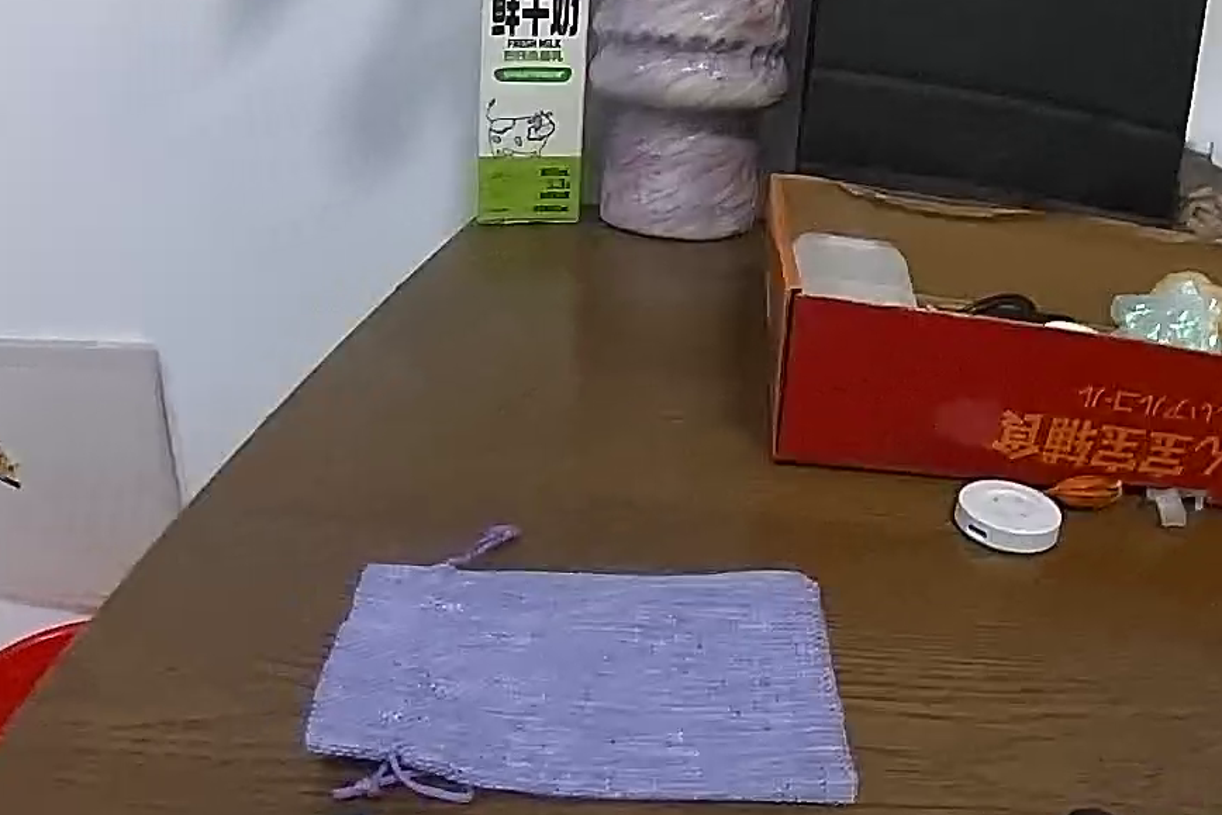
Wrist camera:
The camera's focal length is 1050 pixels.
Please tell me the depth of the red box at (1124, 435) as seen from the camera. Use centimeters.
40.2

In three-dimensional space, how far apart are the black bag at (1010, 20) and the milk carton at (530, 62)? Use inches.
12.5

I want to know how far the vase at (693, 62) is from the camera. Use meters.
0.611

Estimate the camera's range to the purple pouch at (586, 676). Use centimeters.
29.0

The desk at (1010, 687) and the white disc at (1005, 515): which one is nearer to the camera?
desk

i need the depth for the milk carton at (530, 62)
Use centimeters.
64.1

